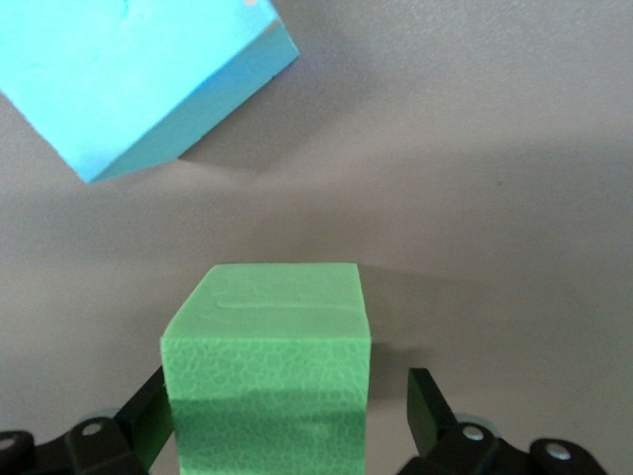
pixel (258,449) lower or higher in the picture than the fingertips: lower
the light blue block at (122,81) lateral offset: 3.3 centimeters left
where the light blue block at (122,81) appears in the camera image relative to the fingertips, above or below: above
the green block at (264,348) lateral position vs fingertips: 0.5 centimeters left
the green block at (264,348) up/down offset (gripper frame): 3.8 centimeters up
